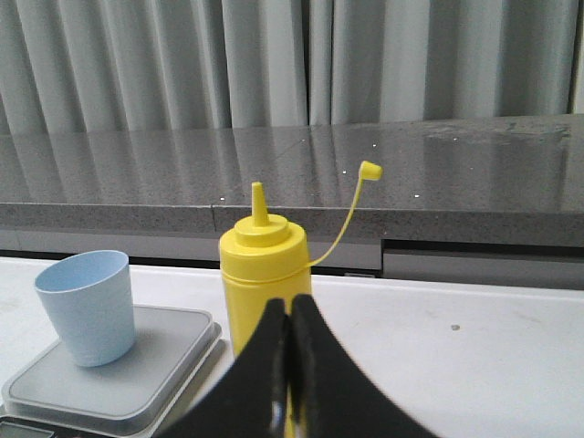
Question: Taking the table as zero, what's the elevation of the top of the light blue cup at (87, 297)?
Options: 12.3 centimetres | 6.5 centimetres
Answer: 12.3 centimetres

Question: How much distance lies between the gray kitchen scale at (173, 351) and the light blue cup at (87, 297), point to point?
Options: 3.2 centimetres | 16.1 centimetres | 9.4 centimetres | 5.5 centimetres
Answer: 9.4 centimetres

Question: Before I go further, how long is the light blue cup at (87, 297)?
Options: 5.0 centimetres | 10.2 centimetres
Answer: 10.2 centimetres

